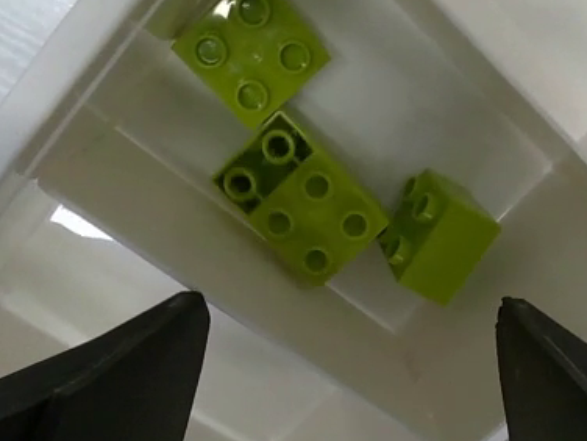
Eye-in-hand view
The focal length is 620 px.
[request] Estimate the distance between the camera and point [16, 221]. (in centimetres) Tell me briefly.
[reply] Point [16, 221] has a depth from the camera of 19.0 cm.
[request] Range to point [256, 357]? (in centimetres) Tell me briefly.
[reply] The distance from the camera to point [256, 357] is 23.3 cm.
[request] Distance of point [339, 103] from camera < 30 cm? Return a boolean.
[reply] true
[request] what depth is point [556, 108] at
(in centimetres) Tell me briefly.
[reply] From the lens, point [556, 108] is about 20.3 cm away.
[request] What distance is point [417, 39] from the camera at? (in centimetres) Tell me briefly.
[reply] The depth at point [417, 39] is 19.1 cm.
